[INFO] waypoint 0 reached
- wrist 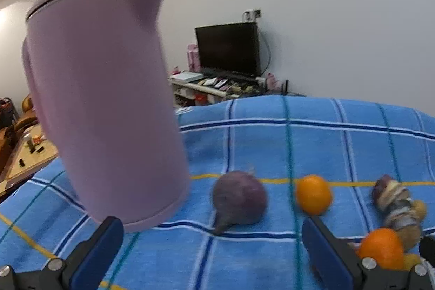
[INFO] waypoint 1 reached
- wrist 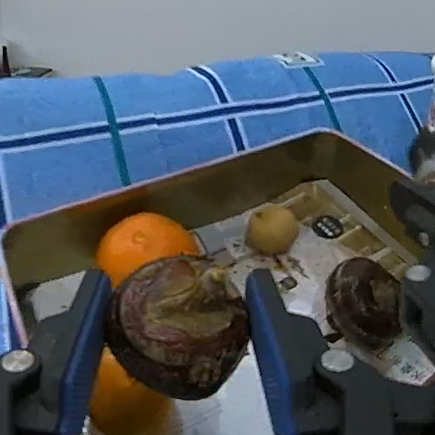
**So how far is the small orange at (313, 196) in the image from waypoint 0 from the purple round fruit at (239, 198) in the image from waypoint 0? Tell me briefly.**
roughly 7.3 centimetres

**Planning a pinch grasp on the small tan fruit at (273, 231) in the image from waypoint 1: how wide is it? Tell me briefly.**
Looks like 2.7 centimetres.

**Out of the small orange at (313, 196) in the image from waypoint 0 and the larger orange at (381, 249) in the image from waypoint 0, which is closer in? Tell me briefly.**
the larger orange

